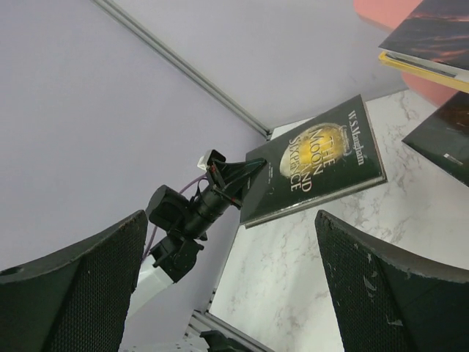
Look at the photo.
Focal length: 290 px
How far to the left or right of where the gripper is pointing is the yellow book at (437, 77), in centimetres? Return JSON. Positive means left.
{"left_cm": -18.5}

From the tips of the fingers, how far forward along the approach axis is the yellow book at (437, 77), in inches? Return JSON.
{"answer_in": 5.8}

